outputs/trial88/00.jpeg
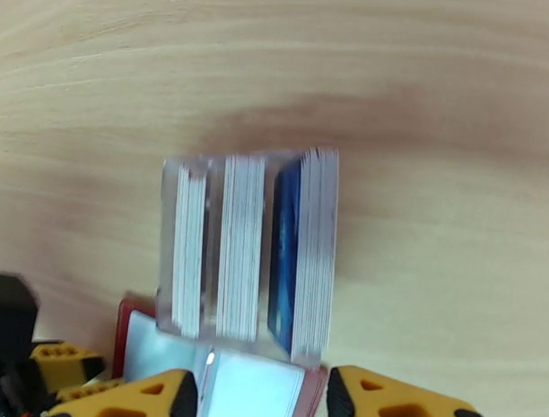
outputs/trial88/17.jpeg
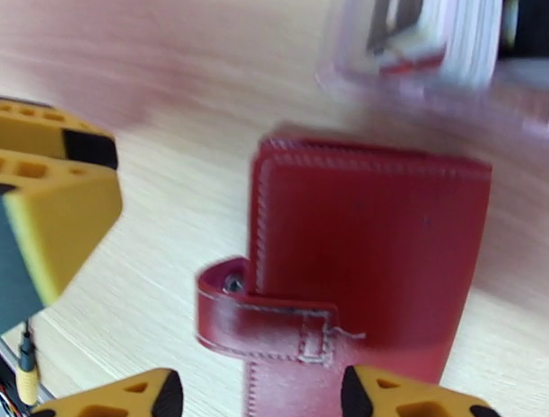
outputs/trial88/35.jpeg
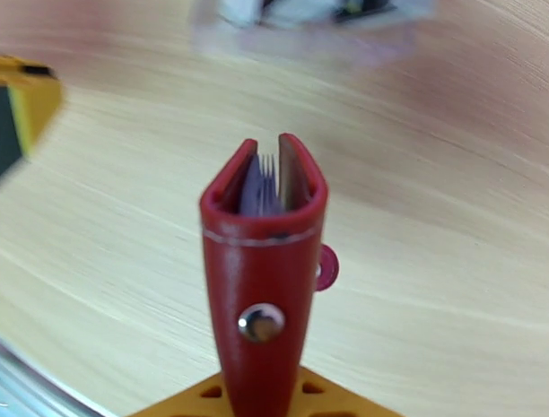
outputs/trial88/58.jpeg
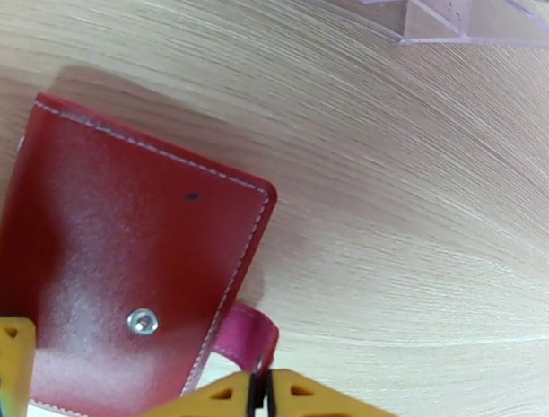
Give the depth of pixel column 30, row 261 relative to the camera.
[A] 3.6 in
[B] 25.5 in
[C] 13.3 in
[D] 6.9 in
[A]
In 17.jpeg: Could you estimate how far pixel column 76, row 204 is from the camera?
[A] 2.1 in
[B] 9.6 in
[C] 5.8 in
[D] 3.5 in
[D]
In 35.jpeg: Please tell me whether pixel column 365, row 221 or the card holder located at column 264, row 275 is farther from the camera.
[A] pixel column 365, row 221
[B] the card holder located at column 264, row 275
[A]
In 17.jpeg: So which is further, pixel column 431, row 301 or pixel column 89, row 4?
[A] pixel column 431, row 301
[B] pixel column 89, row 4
[B]
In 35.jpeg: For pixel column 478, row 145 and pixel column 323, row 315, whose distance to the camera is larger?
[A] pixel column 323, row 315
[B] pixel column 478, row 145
[A]
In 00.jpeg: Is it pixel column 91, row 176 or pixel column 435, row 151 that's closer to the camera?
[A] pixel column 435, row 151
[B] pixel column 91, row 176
[A]
